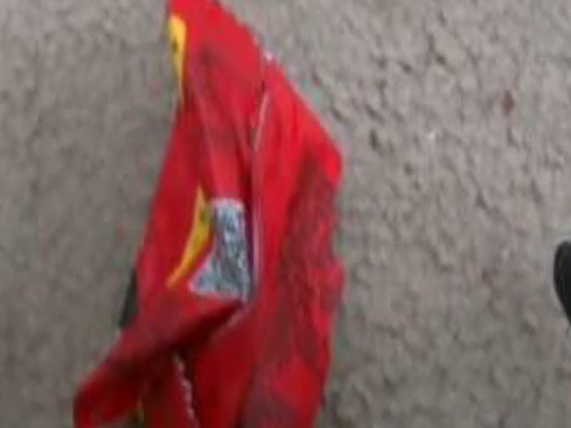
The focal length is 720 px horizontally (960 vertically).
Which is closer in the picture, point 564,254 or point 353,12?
point 564,254

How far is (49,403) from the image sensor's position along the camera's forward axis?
0.13m

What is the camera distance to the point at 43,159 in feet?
0.47

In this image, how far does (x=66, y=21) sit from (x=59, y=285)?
0.05m

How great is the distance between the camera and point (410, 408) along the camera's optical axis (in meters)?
0.14

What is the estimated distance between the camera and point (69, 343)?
13.4 cm

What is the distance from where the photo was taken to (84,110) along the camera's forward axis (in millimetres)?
149

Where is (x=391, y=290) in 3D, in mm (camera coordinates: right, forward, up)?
(21, 150, -12)

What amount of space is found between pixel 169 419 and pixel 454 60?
9.3cm

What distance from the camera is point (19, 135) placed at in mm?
144

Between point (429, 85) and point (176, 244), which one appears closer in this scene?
point (176, 244)

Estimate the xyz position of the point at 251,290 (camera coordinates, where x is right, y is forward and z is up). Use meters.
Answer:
(-0.007, 0.127, -0.010)

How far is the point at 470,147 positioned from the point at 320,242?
0.04 m

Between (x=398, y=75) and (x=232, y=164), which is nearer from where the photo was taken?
(x=232, y=164)

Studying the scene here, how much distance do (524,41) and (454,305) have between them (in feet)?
0.18

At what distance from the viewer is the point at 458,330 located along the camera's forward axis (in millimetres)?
150

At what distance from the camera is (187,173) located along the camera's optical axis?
13.3 centimetres

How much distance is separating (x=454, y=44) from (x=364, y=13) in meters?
0.02

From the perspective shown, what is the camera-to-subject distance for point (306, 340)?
0.445 ft

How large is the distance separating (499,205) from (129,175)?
8.0 cm

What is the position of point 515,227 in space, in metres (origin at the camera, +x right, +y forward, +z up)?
(0.048, 0.160, -0.002)
